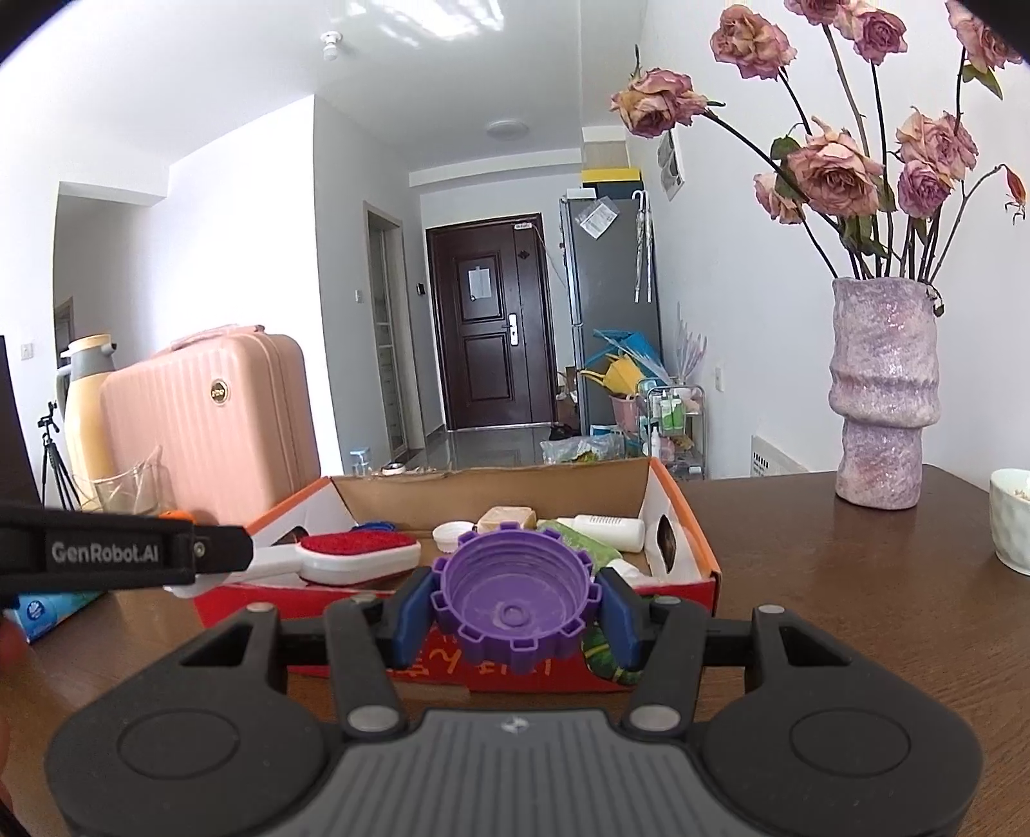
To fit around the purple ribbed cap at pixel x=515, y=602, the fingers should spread 4 centimetres.
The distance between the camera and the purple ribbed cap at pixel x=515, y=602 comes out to 13 centimetres.
